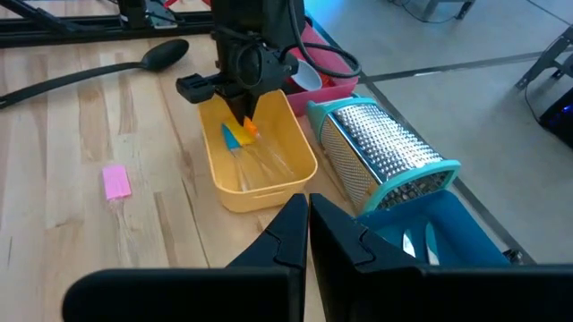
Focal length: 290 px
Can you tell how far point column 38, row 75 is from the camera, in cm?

52.9 cm

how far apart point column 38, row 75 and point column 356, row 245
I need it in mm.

680 mm

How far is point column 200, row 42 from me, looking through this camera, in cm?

68.3 cm

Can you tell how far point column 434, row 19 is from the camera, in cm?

316.9 cm

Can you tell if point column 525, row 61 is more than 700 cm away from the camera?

No

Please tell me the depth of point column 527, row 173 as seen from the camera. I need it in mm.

1885 mm

